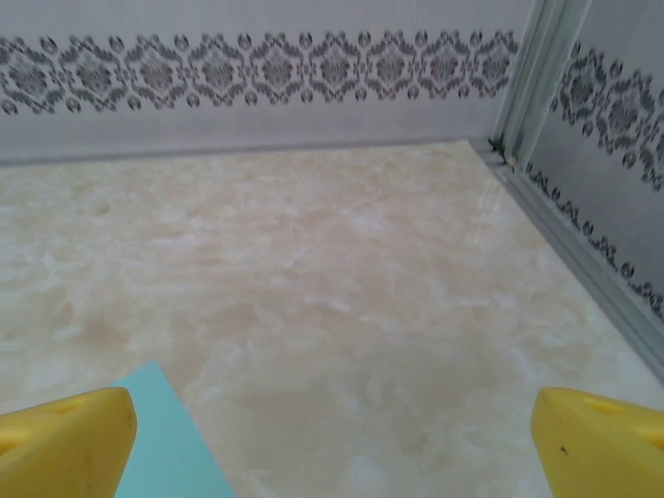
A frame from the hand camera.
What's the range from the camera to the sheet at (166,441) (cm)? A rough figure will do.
20 cm
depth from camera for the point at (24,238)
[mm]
304 mm
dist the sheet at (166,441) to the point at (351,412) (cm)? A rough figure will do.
10 cm
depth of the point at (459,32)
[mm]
409 mm
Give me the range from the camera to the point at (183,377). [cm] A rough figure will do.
23 cm
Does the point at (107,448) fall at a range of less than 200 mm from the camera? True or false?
true
